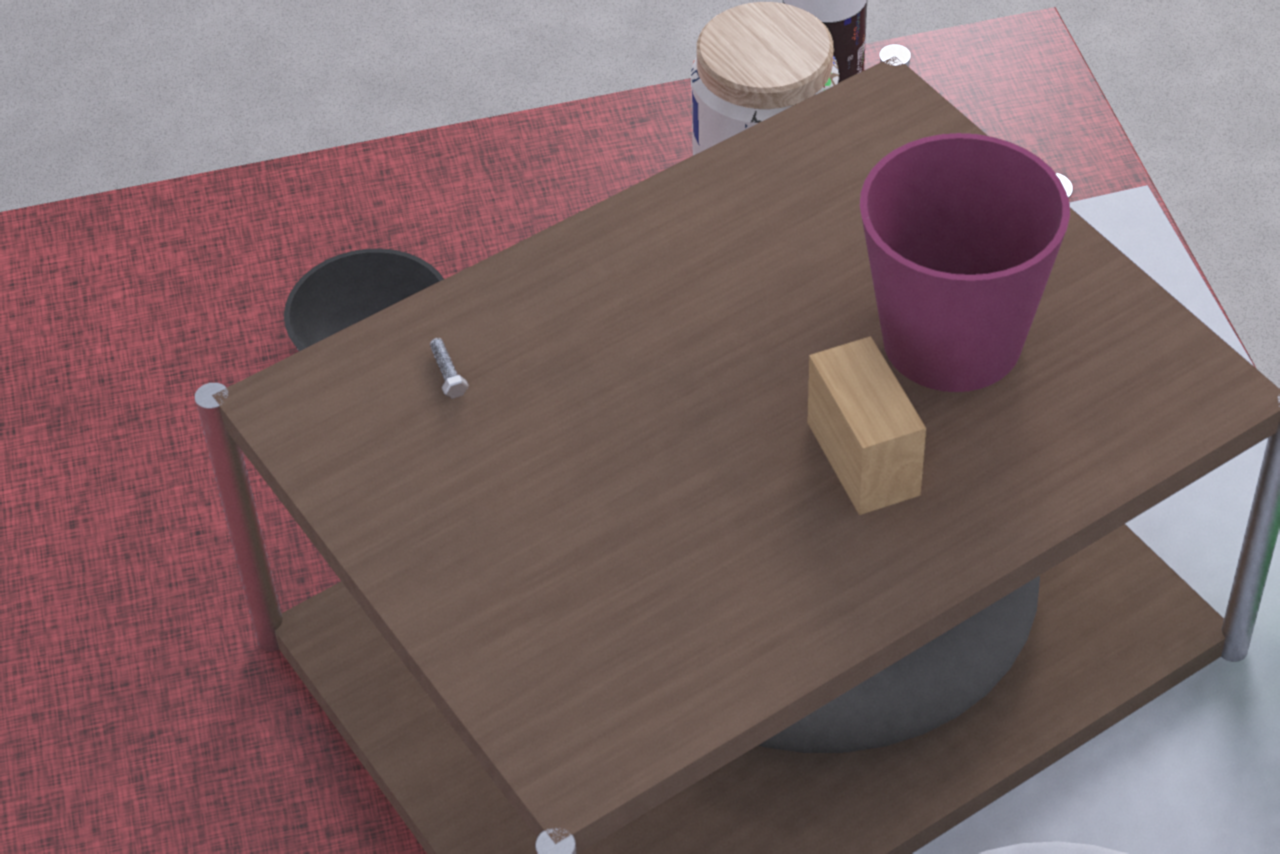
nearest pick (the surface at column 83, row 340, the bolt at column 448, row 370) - The bolt at column 448, row 370
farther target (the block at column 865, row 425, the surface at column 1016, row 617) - The surface at column 1016, row 617
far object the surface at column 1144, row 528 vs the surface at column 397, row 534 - The surface at column 1144, row 528
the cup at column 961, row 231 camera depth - 1080 mm
